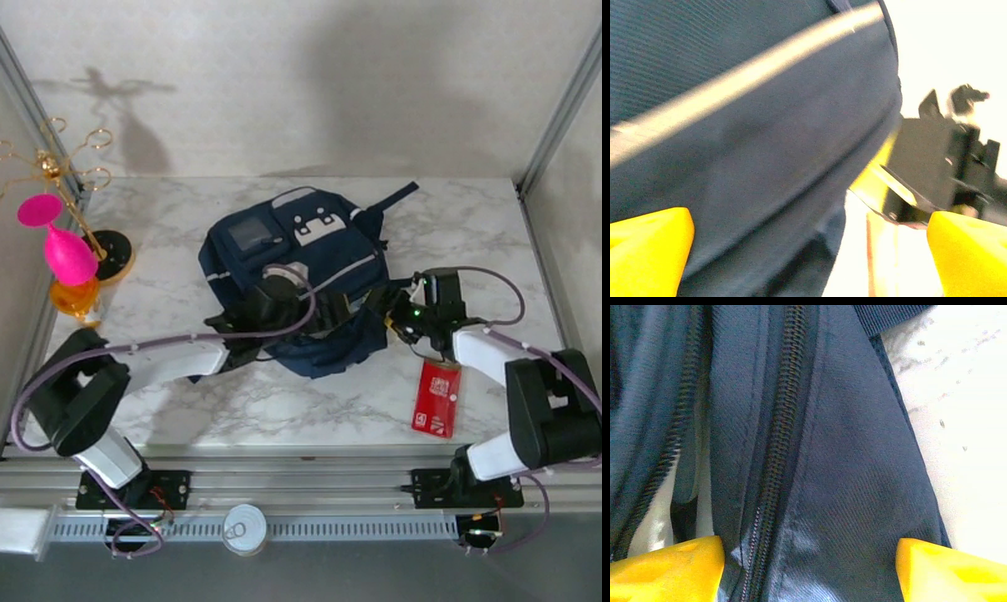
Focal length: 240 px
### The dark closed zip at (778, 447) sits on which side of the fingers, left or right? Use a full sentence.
Relative to the gripper, the dark closed zip at (778, 447) is on the left.

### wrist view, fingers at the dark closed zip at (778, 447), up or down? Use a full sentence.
To face the dark closed zip at (778, 447) head-on, the arm should shift in its camera frame up.

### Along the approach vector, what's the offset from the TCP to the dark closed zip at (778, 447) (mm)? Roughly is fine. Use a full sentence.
The forward offset of the dark closed zip at (778, 447) from the gripper's fingertips along the approach axis is 13 millimetres.

